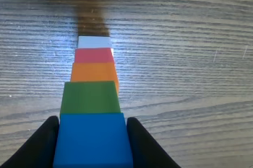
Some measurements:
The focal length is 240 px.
[request] What is the current distance between the fingertips and the blue cube @ 93,149? Tell me briefly.
[reply] I'd put it at 22 mm.
